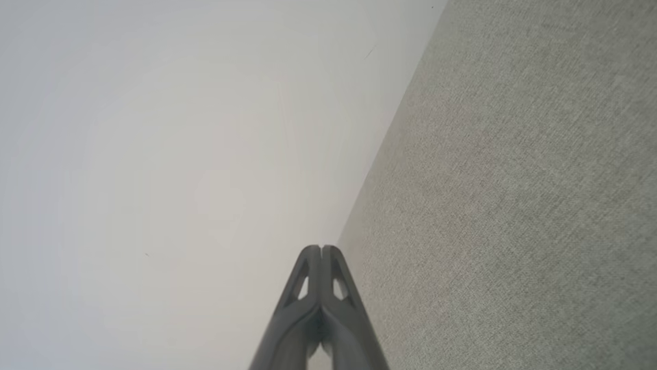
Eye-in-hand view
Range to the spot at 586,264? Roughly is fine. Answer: Roughly 14 cm
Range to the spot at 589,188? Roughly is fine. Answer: Roughly 14 cm
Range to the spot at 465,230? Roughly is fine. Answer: Roughly 21 cm
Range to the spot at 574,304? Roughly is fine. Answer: Roughly 14 cm
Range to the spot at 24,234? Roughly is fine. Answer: Roughly 51 cm
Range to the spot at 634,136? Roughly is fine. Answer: Roughly 13 cm
